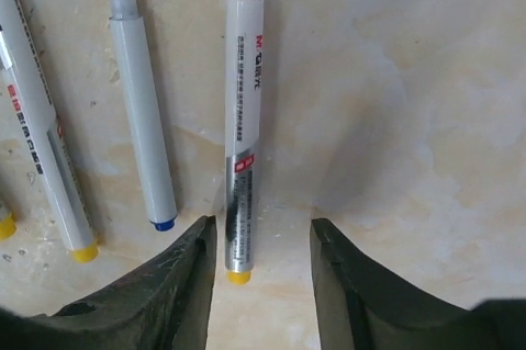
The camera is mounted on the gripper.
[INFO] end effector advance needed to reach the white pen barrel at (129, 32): 2 cm.
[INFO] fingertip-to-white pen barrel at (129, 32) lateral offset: Left 4 cm.
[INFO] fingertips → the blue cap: 4 cm.
